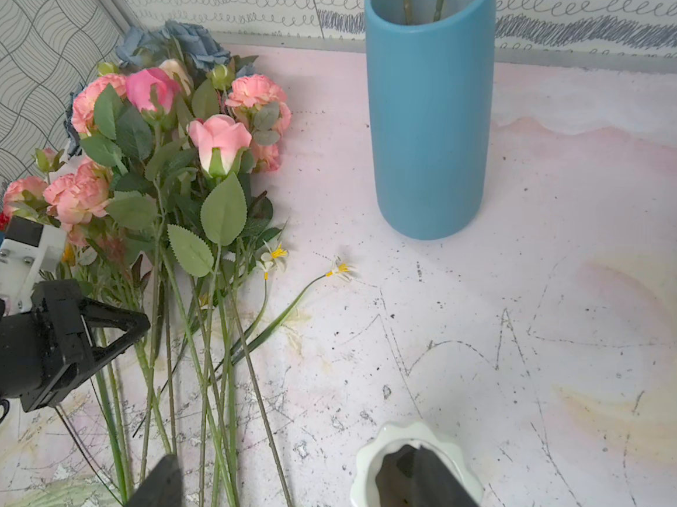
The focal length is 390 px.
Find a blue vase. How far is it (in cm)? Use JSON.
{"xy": [427, 90], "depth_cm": 23.6}
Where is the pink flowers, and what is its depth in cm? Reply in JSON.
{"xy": [219, 142], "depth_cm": 38.5}
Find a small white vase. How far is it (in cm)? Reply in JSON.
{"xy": [368, 489], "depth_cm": 16.7}
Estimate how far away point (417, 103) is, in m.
0.245
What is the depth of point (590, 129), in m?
0.381
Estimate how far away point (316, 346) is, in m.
0.380
